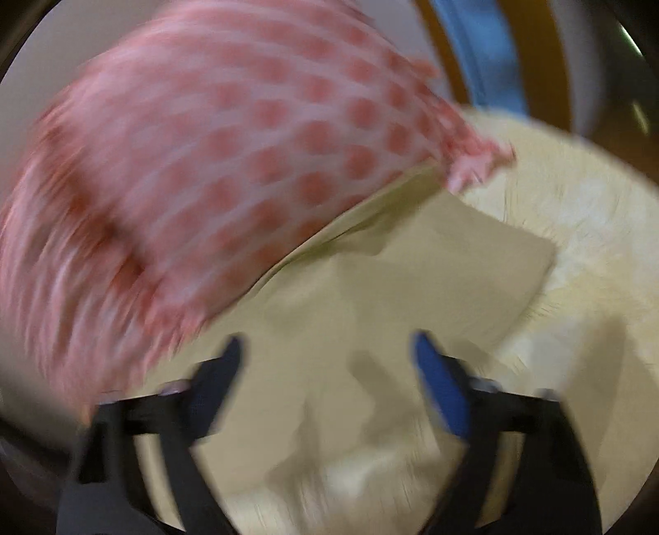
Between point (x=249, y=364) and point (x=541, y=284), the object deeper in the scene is point (x=249, y=364).
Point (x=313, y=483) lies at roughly 4.7 in from the camera.
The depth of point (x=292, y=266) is 9.1 in.
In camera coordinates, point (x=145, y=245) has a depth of 8.7 in.
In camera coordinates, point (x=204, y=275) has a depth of 9.2 in.
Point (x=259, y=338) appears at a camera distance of 8.5 in.
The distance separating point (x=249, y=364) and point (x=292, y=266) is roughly 3.8 in.
